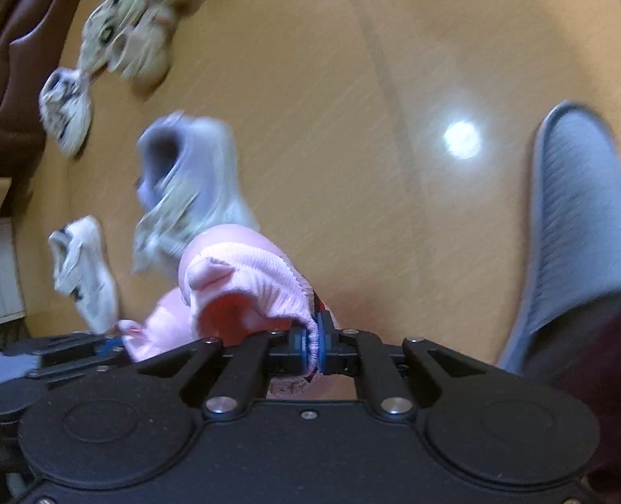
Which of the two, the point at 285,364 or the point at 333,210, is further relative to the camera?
the point at 333,210

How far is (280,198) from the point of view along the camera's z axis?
0.819ft

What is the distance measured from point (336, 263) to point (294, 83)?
0.17 metres

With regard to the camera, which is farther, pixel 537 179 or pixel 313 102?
pixel 313 102

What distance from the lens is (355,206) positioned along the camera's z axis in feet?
0.76

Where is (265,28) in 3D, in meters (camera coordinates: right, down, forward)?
(-0.045, -0.226, 0.233)

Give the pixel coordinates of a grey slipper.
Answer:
[574,216]

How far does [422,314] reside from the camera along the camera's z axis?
0.739 feet

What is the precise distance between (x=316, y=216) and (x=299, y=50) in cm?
16.0

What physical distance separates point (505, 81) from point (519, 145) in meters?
0.06

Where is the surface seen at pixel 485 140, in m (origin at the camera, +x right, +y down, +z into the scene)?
(0.139, -0.089, 0.191)

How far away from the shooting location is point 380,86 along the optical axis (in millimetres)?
211

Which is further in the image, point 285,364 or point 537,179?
point 537,179

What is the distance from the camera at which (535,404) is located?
0.05 meters

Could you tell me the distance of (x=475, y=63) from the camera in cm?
18.2

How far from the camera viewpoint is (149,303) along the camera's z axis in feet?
1.05

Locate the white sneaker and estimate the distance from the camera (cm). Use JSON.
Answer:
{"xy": [86, 272], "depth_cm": 28.9}

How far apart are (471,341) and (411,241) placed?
102mm

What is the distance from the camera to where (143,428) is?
4.3 cm
